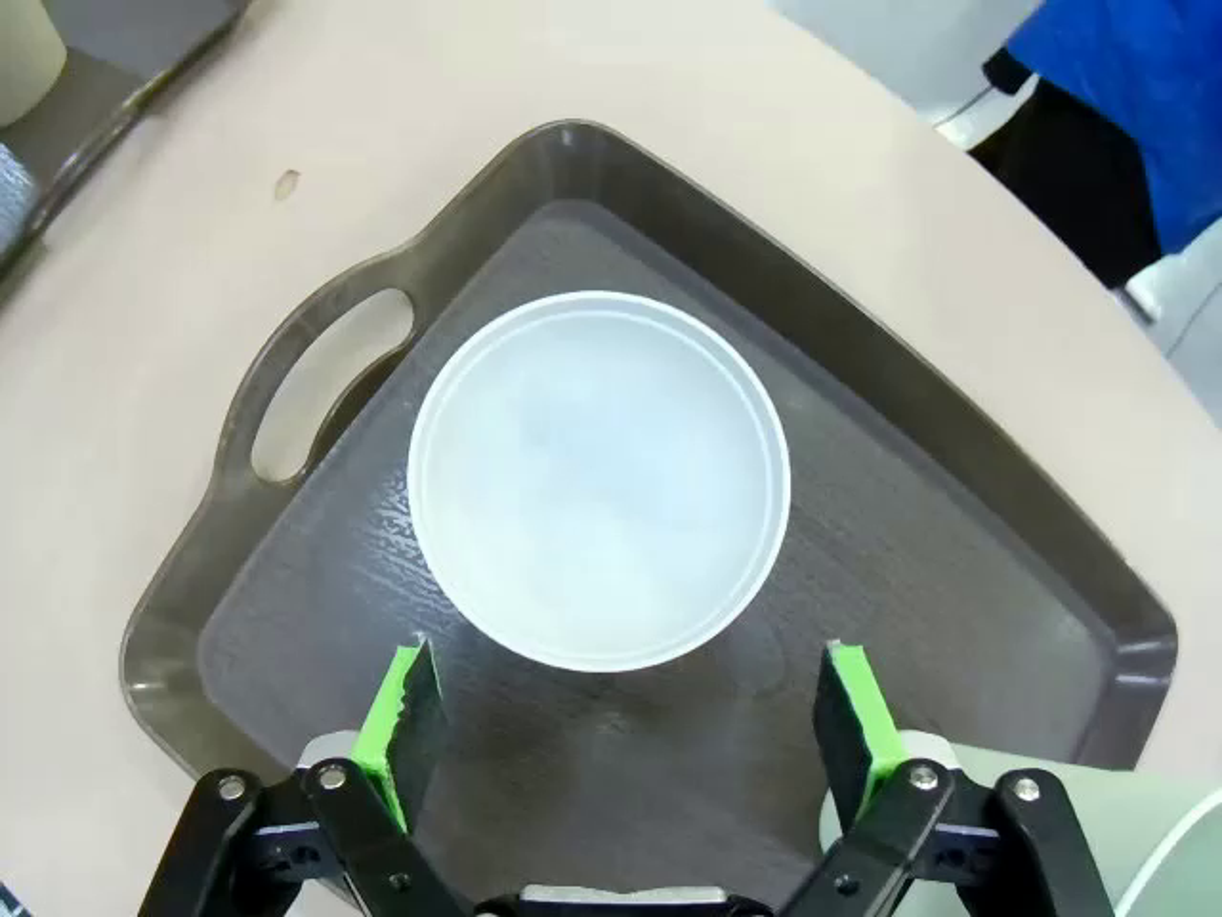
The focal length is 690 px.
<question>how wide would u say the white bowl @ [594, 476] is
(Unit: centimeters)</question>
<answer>Looks like 11.4 cm.</answer>
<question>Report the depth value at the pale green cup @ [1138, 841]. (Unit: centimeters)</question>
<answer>Approximately 9.8 cm.</answer>
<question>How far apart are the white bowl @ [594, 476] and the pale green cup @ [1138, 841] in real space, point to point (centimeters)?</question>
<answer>They're about 20.1 cm apart.</answer>
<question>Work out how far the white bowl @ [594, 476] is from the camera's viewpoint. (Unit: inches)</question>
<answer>Somewhere near 9.6 in.</answer>
